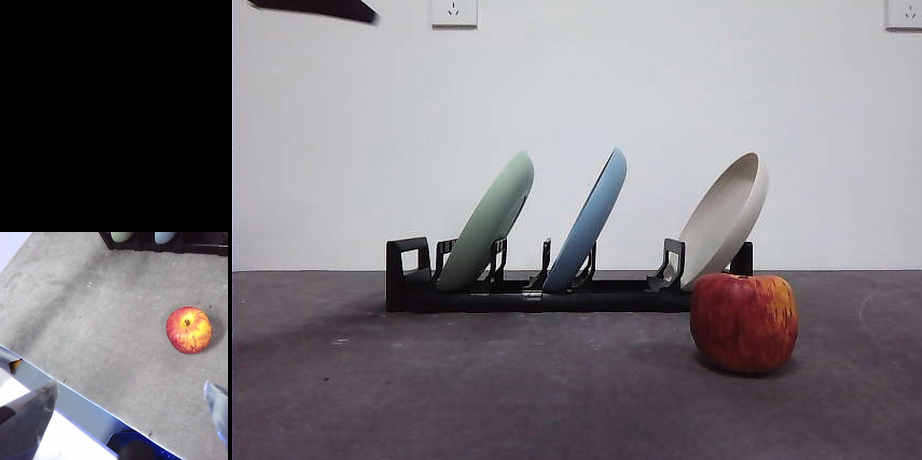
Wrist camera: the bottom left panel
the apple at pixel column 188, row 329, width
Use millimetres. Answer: about 67mm
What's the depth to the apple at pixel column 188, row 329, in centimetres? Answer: about 32.3cm
